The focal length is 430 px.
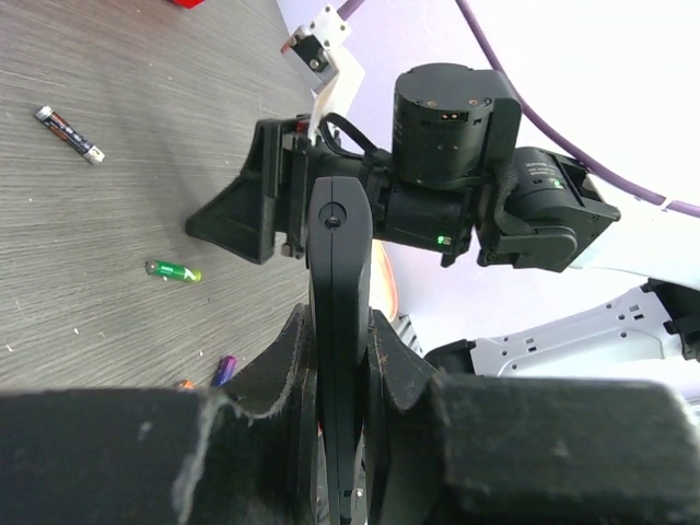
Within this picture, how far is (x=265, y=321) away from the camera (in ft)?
1.325

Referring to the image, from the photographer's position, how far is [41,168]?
24.9 centimetres

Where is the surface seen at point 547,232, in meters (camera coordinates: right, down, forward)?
(0.123, -0.020, 0.269)

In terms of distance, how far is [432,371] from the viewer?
89 mm

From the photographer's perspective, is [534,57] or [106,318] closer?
[106,318]

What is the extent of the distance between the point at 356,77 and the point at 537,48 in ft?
1.833

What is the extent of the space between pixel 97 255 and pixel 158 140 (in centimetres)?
13.0

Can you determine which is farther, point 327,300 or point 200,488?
point 327,300

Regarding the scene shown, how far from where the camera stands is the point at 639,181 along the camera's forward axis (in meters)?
0.695

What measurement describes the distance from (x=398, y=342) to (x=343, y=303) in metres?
0.022

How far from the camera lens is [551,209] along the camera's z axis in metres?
0.266

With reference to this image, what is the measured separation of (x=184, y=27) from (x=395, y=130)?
0.333 metres

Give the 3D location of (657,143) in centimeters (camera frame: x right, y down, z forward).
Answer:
(49.1, -19.4, 67.9)

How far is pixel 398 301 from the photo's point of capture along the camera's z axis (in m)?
0.851

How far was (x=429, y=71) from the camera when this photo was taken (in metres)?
0.243

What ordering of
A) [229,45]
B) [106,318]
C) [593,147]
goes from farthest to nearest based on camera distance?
[593,147]
[229,45]
[106,318]

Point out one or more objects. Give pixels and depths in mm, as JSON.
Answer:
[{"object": "remote", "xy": [334, 242], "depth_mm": 93}]

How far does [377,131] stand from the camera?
0.791 meters
